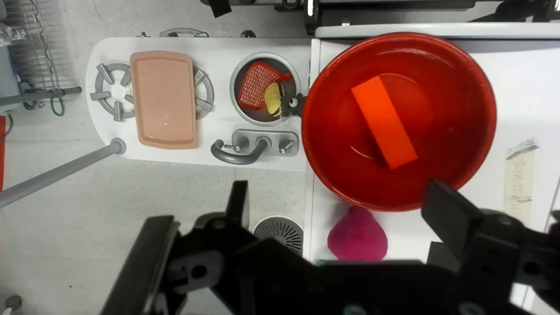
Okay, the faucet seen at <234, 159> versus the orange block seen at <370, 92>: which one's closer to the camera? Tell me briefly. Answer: the orange block
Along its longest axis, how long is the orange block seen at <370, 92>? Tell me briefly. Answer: It's about 0.089m long.
